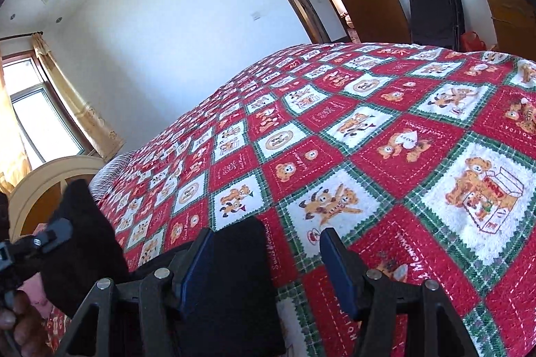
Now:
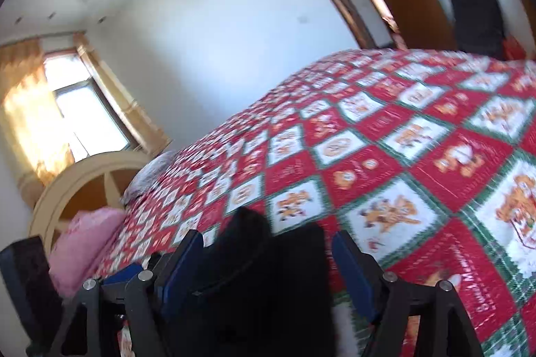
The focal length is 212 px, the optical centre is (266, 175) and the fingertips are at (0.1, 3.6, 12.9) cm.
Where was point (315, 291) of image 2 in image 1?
[257, 287]
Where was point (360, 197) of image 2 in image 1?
[300, 189]
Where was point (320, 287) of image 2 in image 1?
[264, 282]
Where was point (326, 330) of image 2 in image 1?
[276, 327]
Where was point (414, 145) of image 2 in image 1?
[356, 134]
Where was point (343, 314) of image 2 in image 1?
[288, 309]
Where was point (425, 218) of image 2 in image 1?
[367, 207]
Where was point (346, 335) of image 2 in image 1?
[292, 330]
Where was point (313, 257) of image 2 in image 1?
[255, 252]
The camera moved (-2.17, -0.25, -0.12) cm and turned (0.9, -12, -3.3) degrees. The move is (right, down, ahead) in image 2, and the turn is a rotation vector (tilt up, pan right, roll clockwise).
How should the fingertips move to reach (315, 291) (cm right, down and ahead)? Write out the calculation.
Same point in image 1: (257, 287)
Lens distortion: too large to triangulate
Depth by eye ≈ 15.6 cm
Right of the camera ≈ 4.2 cm
Down from the camera ≈ 9.7 cm
Offset = (right, down, depth) - fingertips = (4.2, 9.7, 15.6) - (0.1, 3.6, 12.9) = (4.1, 6.1, 2.7) cm
If I closed now, would that point be between the fingertips? no
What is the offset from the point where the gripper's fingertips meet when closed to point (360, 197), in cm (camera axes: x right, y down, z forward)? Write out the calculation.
Same point in image 1: (300, 189)
Lens distortion: too large to triangulate
Depth by eye ≈ 21.8 cm
Right of the camera ≈ 10.4 cm
Down from the camera ≈ 2.5 cm
Offset = (right, down, depth) - fingertips = (10.4, 2.5, 21.8) - (0.1, 3.6, 12.9) = (10.3, -1.1, 8.9) cm
If I closed now, would that point be between the fingertips? no
